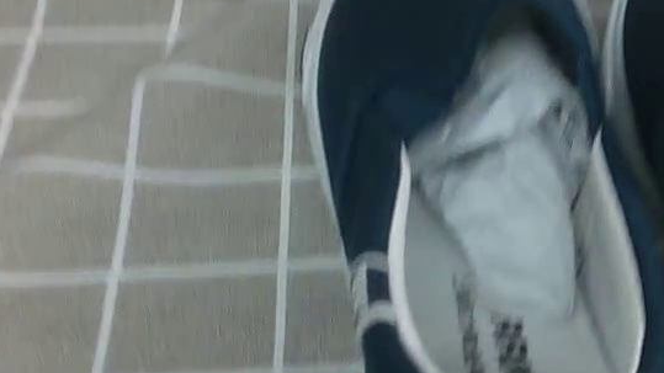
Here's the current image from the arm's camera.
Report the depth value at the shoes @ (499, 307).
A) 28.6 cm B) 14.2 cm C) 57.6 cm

A)

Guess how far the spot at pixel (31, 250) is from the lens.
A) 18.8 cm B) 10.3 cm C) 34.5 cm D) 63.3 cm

C)

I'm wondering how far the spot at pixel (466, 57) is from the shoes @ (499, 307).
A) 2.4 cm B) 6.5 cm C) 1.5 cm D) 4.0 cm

B)

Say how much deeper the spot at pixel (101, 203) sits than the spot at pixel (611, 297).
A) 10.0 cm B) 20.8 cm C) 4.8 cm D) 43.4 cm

A)

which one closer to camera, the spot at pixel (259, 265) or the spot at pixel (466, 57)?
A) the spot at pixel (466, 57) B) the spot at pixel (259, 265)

A)

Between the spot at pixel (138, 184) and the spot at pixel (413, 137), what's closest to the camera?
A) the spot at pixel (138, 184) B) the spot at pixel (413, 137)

B)

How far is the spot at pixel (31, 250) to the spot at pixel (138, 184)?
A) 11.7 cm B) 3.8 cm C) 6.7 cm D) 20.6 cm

B)

